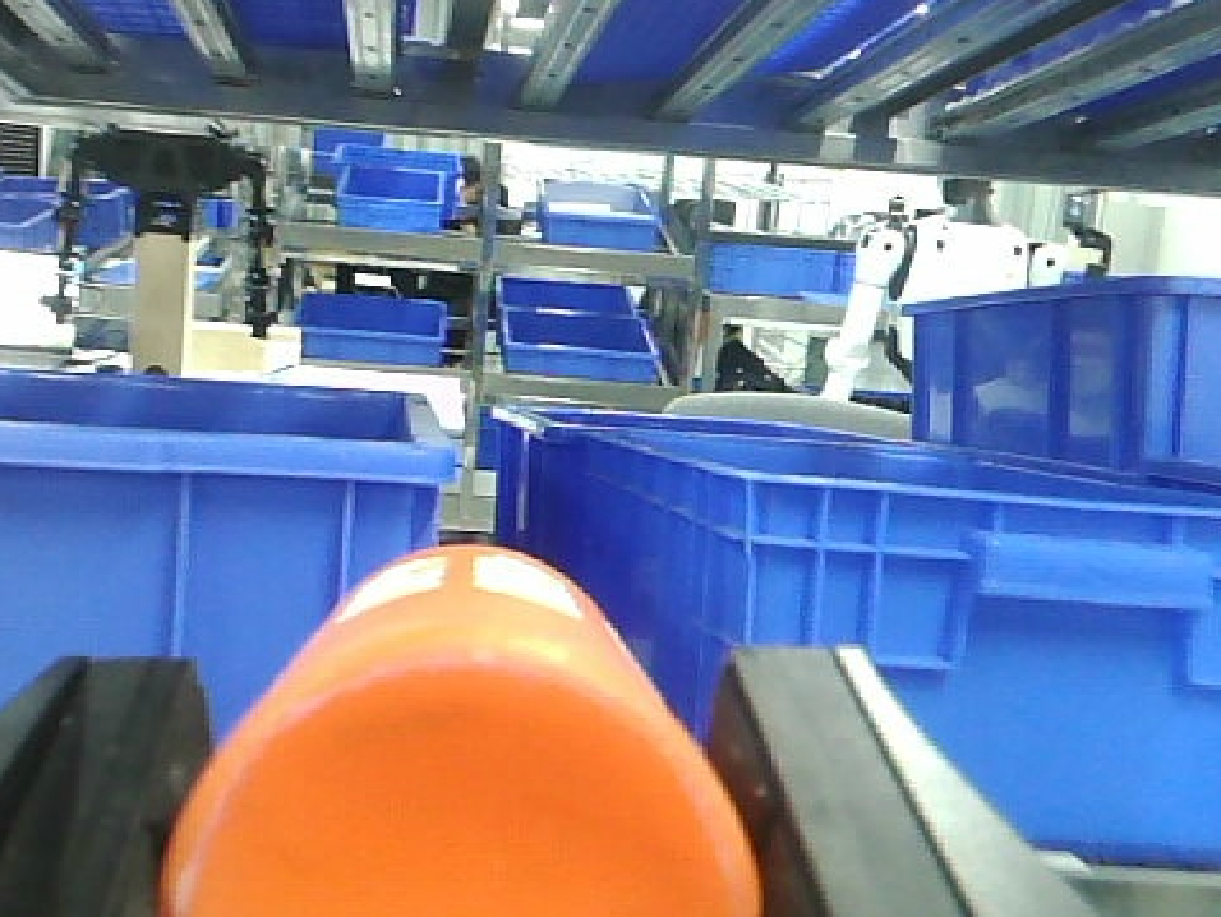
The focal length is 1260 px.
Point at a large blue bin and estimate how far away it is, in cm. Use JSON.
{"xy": [1117, 374], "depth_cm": 93.2}
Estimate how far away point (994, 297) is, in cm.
104.4
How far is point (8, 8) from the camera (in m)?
1.083
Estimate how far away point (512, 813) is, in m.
0.085
